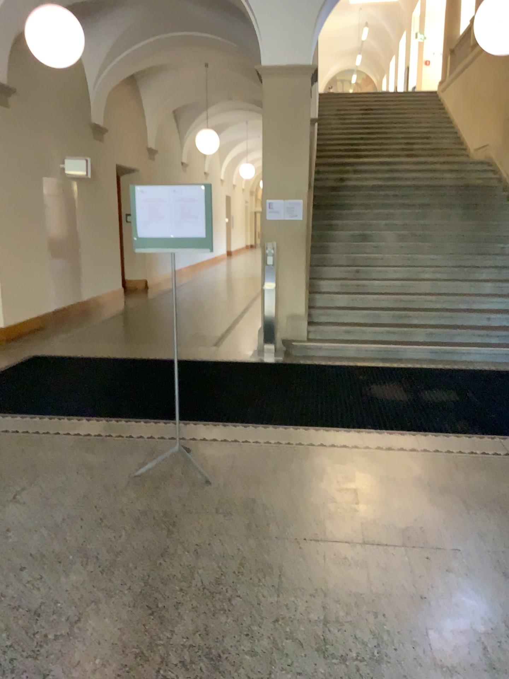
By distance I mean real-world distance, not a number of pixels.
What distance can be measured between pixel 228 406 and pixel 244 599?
2384 mm

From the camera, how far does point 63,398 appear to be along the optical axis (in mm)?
4852

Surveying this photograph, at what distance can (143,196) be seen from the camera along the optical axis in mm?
3348

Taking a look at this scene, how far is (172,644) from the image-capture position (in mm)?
2162

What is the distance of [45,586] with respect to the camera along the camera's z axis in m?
2.48

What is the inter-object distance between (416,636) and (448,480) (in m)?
1.43

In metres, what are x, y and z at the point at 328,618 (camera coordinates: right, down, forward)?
(0.31, 1.16, 2.31)

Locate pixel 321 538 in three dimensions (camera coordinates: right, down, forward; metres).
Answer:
(0.34, 1.04, 2.87)

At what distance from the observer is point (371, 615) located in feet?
7.62

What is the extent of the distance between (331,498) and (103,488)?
53.2 inches

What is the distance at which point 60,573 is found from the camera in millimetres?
2574

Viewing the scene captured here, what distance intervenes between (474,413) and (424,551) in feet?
6.96

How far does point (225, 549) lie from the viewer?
277cm

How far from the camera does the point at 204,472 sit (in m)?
3.61

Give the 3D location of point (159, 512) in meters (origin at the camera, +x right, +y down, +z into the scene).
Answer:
(-0.52, 0.99, 3.12)

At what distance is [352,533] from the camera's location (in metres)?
2.92

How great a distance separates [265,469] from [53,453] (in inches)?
57.7
